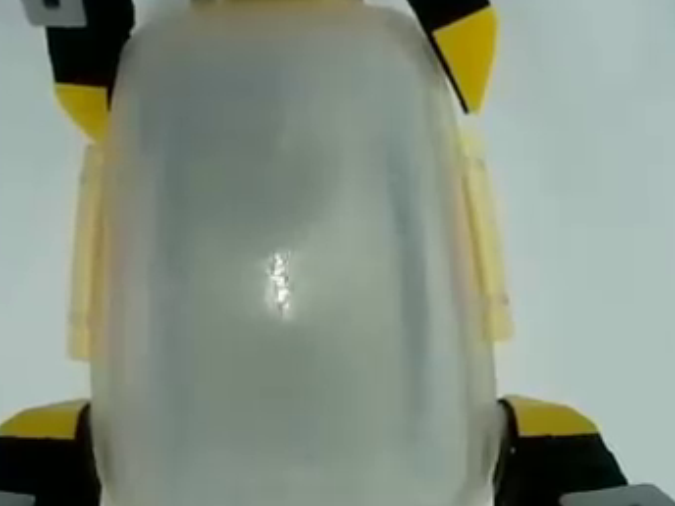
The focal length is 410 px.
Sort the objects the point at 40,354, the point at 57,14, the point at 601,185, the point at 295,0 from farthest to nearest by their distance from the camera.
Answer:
the point at 601,185 > the point at 40,354 > the point at 295,0 > the point at 57,14

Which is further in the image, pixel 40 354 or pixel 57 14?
pixel 40 354

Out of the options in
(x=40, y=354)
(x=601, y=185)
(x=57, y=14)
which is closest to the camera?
(x=57, y=14)

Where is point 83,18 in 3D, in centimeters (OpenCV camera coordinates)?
(-7.3, -6.7, 9.0)

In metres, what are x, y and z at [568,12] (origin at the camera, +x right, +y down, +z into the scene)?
(0.183, -0.175, 0.244)

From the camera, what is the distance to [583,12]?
0.248m

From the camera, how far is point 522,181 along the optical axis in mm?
201

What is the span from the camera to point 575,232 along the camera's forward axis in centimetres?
19.9

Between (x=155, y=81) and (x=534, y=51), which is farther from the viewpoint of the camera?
(x=534, y=51)

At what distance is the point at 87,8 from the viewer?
8.8cm

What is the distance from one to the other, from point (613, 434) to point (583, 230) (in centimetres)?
11.6

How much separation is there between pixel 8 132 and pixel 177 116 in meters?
0.151

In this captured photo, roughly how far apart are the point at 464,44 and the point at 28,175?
20.7 cm

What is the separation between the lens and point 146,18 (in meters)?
0.197

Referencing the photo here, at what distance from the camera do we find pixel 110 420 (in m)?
0.090

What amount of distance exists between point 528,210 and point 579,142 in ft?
0.218

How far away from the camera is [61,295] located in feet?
0.522

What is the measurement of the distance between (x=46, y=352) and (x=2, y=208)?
0.079 m

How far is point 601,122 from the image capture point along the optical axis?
22.0 cm

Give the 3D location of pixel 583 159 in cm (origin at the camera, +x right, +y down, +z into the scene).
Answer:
(14.7, -5.0, 21.1)

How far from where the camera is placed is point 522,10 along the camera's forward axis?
23.5 centimetres

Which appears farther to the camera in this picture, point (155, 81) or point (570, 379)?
point (570, 379)

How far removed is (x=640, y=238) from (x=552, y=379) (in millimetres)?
107
